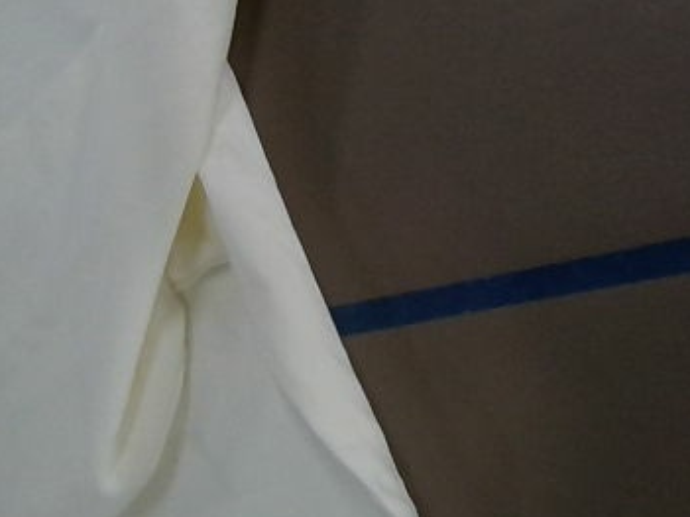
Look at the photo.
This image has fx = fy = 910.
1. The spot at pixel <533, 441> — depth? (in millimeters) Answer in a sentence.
The spot at pixel <533, 441> sits about 268 millimetres away.
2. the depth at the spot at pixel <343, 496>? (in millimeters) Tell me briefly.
Depth: 274 millimetres.
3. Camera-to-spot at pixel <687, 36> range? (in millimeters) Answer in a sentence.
The depth is 255 millimetres.
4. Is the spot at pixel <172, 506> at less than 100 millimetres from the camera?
no
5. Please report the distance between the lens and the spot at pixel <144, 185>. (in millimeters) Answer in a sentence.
It's 303 millimetres away.
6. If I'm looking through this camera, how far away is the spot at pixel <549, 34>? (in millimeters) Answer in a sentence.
The camera is 270 millimetres from the spot at pixel <549, 34>.
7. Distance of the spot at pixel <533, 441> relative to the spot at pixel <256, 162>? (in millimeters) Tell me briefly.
Roughly 122 millimetres.
